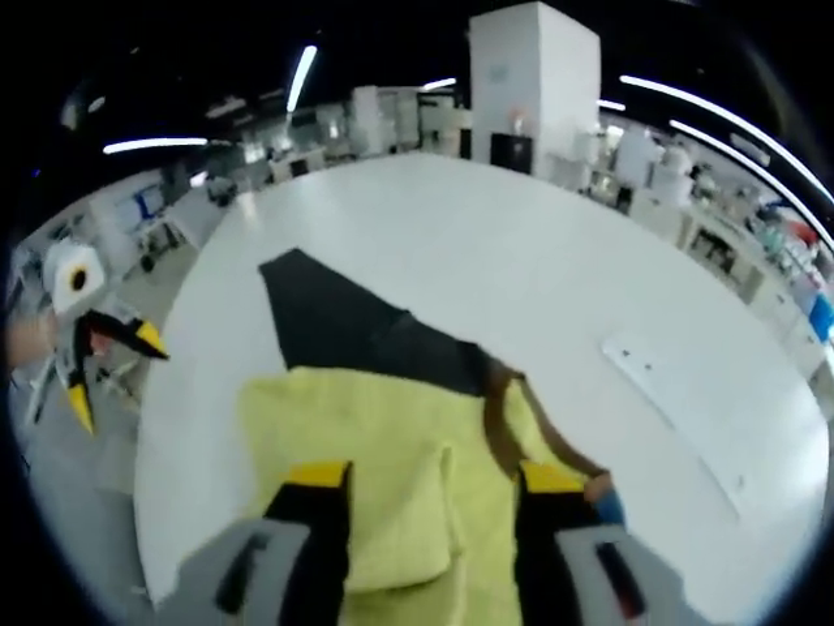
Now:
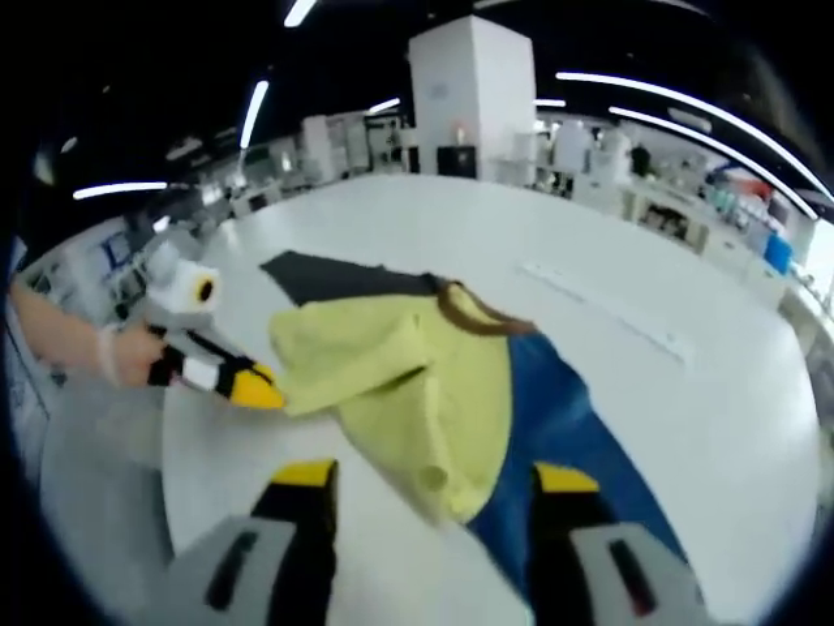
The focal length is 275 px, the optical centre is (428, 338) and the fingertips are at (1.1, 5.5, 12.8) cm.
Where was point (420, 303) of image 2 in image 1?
[456, 413]
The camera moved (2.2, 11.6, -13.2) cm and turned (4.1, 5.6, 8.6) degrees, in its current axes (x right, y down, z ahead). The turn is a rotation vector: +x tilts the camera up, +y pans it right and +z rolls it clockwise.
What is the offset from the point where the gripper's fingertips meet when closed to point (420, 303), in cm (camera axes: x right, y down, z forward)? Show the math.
Same point in image 1: (456, 413)
Lens distortion: small
Without the rotation = (456, 413) rotated by (-4.1, -5.6, -8.6) degrees = (442, 431)
Parallax in y = 431 − 303 = 128 px
Pixels from centre = 431 − 338 = 93 px
Depth = (focal length × move down − pixels from centre × move ahead) ÷ parallax = (275 × 11.6 − 93 × (-13.2)) ÷ 128 = (3190 − (-1227.6)) ÷ 128 = 4417.6 ÷ 128 = 34.5 cm
Right of the camera = (x − centre x) × depth ÷ focal length = (420 − 428) × 34.5 ÷ 275 = -1.0 cm
Down from the camera = (y − centre y) × depth ÷ focal length = (303 − 338) × 34.5 ÷ 275 = -4.4 cm
Offset = (right, down, depth) − fingertips = (-1.0, -4.4, 34.5) − (1.1, 5.5, 12.8) = (-2.1, -9.9, 21.7) cm
Between the fingers? no
